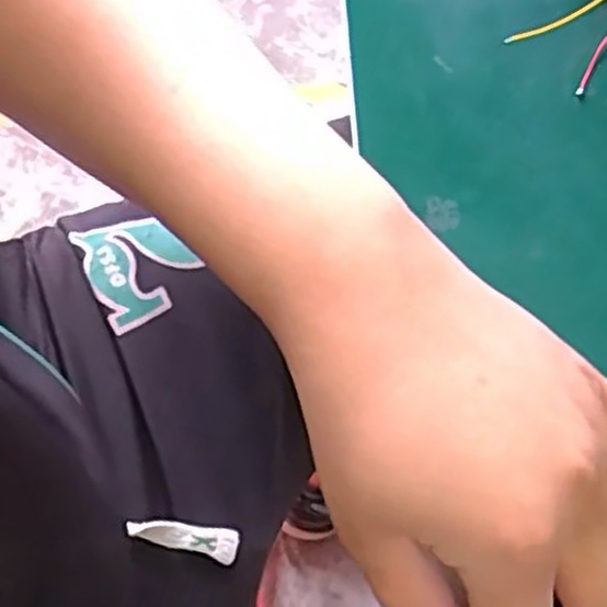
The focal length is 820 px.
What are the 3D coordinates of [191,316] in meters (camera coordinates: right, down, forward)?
(-0.064, 0.007, 0.479)

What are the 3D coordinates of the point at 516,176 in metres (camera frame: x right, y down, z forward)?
(0.088, -0.052, 0.333)

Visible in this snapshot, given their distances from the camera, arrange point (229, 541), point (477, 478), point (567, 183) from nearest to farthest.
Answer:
1. point (477, 478)
2. point (567, 183)
3. point (229, 541)

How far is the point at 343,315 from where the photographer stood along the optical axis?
9.47 inches

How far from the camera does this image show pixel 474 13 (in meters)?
0.36

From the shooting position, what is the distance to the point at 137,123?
0.883 feet

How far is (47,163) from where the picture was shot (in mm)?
1220

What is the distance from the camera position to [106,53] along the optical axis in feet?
0.89

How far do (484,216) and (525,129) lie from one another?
43 mm

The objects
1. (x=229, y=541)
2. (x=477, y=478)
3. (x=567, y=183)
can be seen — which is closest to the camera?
(x=477, y=478)

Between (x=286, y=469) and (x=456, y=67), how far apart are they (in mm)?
247

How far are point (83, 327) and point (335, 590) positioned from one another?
652 mm

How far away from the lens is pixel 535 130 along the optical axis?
33.7cm

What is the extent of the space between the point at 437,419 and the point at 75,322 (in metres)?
0.28

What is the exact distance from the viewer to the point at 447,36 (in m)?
0.35

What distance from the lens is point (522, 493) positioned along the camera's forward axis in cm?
22.9

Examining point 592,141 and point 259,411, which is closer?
point 592,141

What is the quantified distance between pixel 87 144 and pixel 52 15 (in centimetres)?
4.5

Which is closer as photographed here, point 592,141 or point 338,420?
point 338,420

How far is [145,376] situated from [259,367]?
0.212 ft

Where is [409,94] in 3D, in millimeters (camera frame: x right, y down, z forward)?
(46, -91, 352)

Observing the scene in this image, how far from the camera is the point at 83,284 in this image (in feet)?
1.56

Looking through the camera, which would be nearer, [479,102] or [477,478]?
[477,478]
